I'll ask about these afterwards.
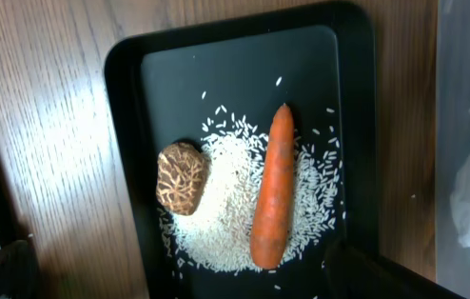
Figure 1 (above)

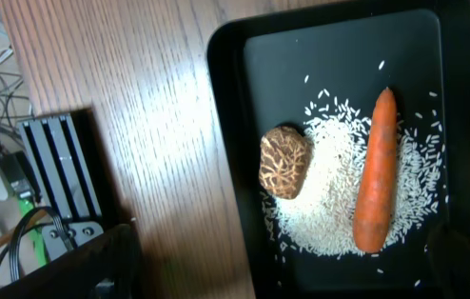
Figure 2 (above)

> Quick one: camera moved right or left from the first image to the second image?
left
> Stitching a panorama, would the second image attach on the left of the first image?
yes
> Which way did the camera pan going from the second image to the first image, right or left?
right
